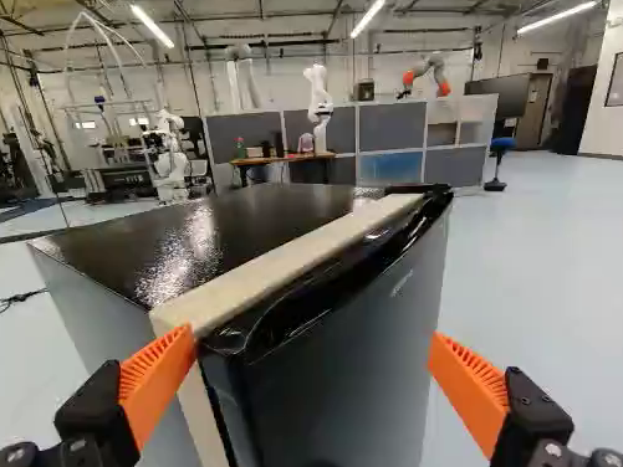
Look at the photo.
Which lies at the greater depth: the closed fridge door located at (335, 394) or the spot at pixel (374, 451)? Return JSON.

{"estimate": "spot at pixel (374, 451)"}

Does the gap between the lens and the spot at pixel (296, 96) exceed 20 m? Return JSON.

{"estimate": false}

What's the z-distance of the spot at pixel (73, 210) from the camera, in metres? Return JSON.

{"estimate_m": 5.186}

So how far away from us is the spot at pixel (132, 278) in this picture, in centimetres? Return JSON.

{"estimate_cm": 25.1}

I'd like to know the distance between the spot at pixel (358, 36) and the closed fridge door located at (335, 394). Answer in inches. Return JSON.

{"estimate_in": 365.6}

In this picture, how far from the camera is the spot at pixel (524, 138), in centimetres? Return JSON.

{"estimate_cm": 839.0}

